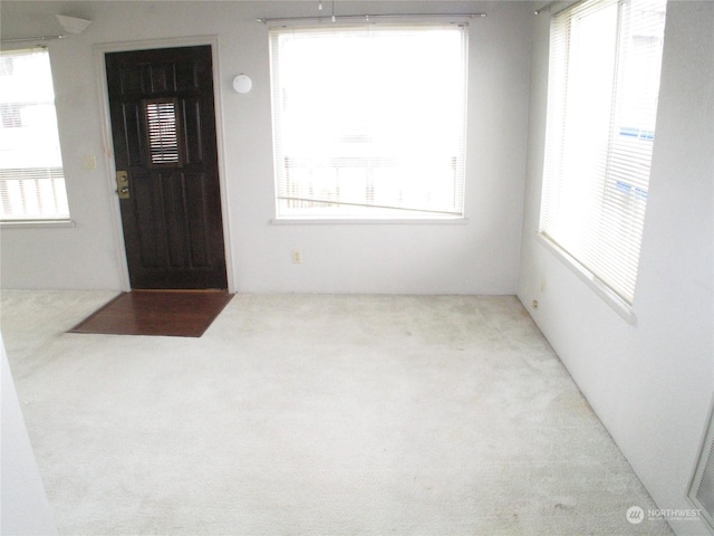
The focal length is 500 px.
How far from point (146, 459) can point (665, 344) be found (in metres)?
2.19

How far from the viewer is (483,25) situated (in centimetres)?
368

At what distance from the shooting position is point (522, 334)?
3.43 meters

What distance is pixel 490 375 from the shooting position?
9.49ft

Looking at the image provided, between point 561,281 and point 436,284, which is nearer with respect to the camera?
point 561,281

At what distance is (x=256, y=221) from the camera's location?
4188 mm

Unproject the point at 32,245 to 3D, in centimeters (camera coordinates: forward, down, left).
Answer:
(443, -20, 284)

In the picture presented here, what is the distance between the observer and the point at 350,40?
3.81 metres

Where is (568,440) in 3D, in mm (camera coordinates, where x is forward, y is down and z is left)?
(2301, 785, -963)

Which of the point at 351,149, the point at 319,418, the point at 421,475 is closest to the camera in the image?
the point at 421,475

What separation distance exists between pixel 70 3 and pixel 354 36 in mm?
2196

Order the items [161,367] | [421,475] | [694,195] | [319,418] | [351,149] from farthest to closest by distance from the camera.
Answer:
[351,149], [161,367], [319,418], [421,475], [694,195]

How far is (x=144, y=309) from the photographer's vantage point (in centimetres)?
403

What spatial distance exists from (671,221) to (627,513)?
1.09m

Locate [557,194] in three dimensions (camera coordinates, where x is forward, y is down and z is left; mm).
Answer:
(3281, -475, -1301)

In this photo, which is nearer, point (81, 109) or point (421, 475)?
point (421, 475)

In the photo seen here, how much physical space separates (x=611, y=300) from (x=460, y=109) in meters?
2.09

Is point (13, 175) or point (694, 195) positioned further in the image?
point (13, 175)

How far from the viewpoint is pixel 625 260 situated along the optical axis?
7.59ft

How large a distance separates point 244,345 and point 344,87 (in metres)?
2.08

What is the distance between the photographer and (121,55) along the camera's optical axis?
397 centimetres

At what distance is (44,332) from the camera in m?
3.62

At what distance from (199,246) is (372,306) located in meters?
1.57
